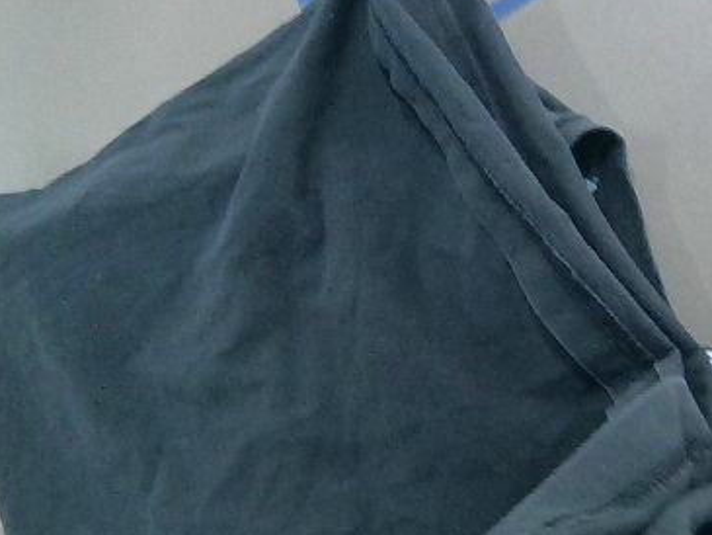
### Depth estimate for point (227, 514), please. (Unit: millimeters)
Roughly 378 millimeters.

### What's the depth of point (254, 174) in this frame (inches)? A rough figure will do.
It's 16 inches away.

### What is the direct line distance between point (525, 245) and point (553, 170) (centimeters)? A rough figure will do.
roughly 3 centimeters

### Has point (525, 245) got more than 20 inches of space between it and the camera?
No.

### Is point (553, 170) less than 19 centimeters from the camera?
No.

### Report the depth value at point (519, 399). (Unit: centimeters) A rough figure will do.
Looks like 33 centimeters.

